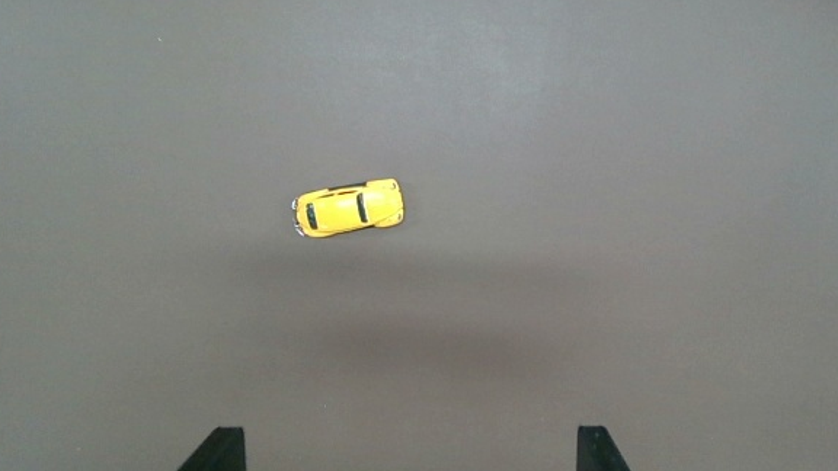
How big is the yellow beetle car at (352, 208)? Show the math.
Actual size ~ 10.6 cm
Edge pixels: (295, 219), (402, 199)
Apparent size = sqrt((402 - 295)**2 + (219 - 199)**2) = 109 px
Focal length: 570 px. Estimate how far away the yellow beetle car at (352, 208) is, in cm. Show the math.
Depth = focal length * actual size / apparent size = 570 * 10.6 / 109 = 55.4 cm
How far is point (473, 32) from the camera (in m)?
0.55
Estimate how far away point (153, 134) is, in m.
0.56
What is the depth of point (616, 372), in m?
0.60
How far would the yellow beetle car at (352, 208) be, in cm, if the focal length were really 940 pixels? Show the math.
Depth = focal length * actual size / apparent size = 940 * 10.6 / 109 = 91.4 cm
